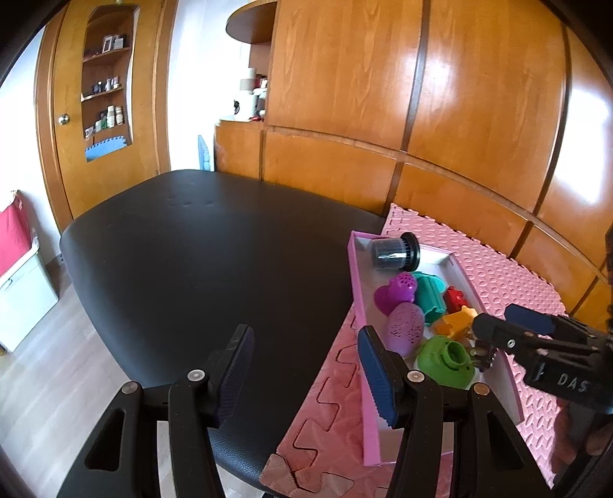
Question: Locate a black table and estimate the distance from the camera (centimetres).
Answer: (215, 261), 35.0 centimeters

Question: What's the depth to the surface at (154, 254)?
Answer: 34.9 centimeters

